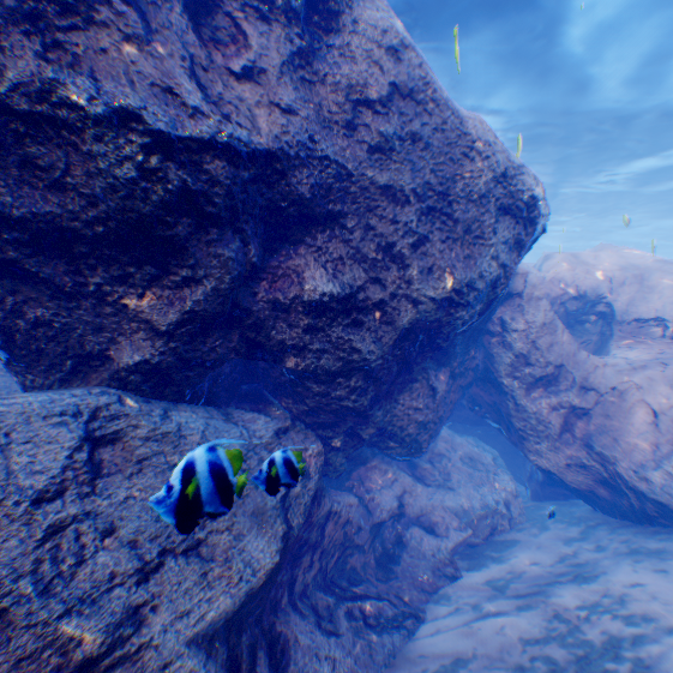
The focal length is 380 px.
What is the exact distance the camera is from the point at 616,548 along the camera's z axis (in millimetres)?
5855

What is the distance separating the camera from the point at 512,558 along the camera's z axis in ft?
21.5

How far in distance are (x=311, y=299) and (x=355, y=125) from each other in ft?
6.64

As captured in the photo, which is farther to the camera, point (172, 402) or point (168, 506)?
point (172, 402)

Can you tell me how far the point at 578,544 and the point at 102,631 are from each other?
22.1 ft

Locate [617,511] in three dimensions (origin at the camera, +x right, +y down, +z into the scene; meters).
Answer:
(4.92, 3.07, 6.89)

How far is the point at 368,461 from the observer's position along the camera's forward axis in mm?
7477

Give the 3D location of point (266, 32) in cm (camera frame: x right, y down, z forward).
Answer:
(-71, -310, 386)

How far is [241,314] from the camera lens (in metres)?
4.21

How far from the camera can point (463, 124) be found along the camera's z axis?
194 inches

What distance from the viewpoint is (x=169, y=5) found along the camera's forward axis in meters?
3.21

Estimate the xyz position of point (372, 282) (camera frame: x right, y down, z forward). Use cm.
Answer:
(43, -65, 464)

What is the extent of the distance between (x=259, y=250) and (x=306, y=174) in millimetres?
932

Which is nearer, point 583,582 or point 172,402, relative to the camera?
point 172,402

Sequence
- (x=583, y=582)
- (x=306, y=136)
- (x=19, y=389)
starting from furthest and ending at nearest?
(x=583, y=582) > (x=19, y=389) > (x=306, y=136)

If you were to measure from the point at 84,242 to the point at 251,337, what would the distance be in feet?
6.03

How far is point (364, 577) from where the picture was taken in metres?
6.40

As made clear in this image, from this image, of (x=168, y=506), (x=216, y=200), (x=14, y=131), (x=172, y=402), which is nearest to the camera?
(x=168, y=506)

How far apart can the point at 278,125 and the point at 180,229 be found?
1.43 metres

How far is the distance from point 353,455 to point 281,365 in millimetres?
3308

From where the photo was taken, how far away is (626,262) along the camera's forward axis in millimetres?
9478

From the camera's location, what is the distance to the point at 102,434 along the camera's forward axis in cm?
337

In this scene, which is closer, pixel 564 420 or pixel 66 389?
pixel 66 389
